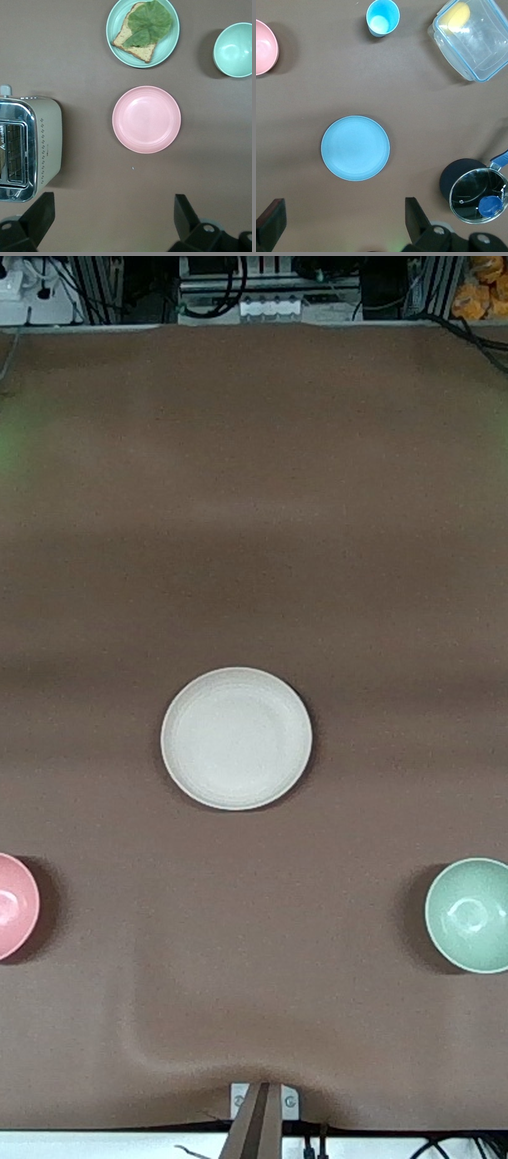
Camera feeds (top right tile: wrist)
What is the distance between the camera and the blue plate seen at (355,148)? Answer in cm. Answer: around 61.8 centimeters
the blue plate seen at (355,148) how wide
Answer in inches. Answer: around 8.1 inches
